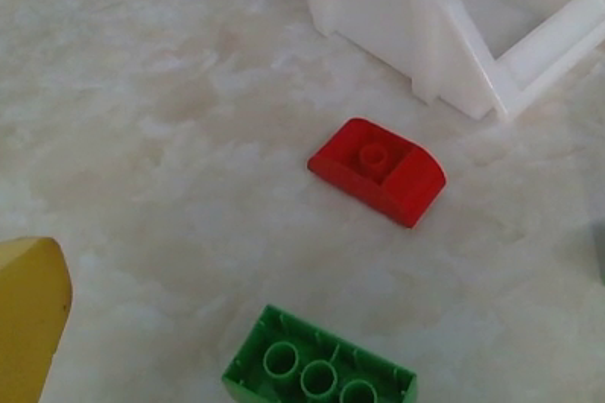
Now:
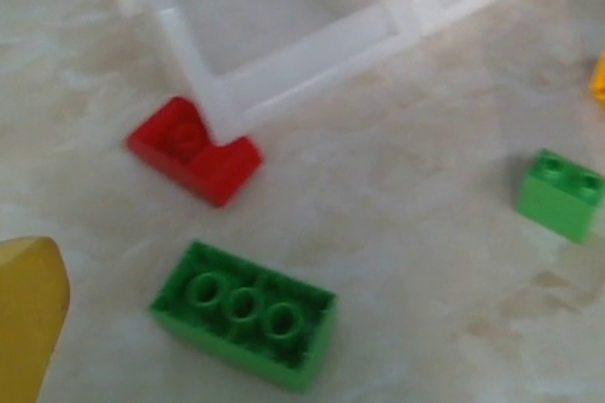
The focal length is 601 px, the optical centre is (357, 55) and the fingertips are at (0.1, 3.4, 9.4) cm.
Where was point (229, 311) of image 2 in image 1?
[306, 385]
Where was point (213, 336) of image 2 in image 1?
out of view
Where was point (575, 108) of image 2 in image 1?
out of view
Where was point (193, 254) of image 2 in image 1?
[267, 320]
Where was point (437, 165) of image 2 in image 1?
[517, 230]
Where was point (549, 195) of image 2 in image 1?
out of view
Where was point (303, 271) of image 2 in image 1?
[378, 343]
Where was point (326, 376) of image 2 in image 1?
out of view
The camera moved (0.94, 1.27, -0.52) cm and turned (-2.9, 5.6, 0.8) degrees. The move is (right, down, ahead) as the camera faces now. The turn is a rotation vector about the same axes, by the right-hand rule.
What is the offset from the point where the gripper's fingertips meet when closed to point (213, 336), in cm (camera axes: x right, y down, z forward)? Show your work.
Same point in image 1: out of view, so can't triangulate
Depth: about 21.1 cm
Right of the camera = (x - centre x) * depth / focal length = (213 - 357) * 21.1 / 601 = -5.1 cm
Down from the camera = (y - centre y) * depth / focal length = (336 - 55) * 21.1 / 601 = 9.9 cm
Offset = (right, down, depth) - fingertips = (-5.1, 9.9, 21.1) - (0.1, 3.4, 9.4) = (-5.2, 6.5, 11.7) cm
Would the fingertips close on that exact spot? no
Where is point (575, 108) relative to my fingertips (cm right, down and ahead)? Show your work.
Same point in image 1: out of view, so can't triangulate
Depth: about 31.6 cm
Right of the camera = (x - centre x) * depth / focal length = (575 - 357) * 31.6 / 601 = 11.5 cm
Down from the camera = (y - centre y) * depth / focal length = (108 - 55) * 31.6 / 601 = 2.8 cm
Offset = (right, down, depth) - fingertips = (11.5, 2.8, 31.6) - (0.1, 3.4, 9.4) = (11.4, -0.6, 22.2) cm
Would the fingertips close on that exact spot? no
